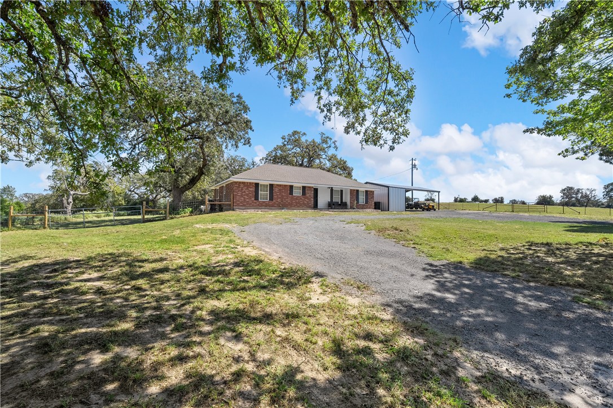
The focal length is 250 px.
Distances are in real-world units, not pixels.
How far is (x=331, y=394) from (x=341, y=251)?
5304 mm

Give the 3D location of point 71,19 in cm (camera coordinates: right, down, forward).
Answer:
(-438, -344, 466)

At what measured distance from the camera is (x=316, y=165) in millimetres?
42562

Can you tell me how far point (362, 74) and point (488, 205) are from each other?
50775mm

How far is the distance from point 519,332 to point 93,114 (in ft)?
27.9

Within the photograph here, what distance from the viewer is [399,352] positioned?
8.64 ft

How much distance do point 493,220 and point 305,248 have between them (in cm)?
1679

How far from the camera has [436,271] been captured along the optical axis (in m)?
5.62

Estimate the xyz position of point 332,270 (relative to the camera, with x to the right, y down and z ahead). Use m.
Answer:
(0.58, 1.48, 5.60)

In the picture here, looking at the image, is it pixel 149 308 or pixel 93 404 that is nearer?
pixel 93 404

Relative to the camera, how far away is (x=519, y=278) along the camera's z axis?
16.9ft

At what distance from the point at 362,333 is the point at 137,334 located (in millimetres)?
2574

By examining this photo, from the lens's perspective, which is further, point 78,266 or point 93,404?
point 78,266

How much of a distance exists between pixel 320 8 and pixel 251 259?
559 cm

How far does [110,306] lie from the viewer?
141 inches

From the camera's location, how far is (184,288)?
14.0 feet

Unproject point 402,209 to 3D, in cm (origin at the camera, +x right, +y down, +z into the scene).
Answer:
(1250, 74, 3266)

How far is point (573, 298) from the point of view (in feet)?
13.5

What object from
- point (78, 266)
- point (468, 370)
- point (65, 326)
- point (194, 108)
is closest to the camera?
point (468, 370)

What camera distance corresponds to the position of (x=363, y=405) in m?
1.96

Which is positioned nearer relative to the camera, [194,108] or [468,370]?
[468,370]

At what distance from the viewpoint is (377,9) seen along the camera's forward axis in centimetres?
480

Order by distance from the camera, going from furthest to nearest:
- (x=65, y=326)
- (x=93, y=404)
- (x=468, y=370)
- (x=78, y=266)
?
1. (x=78, y=266)
2. (x=65, y=326)
3. (x=468, y=370)
4. (x=93, y=404)
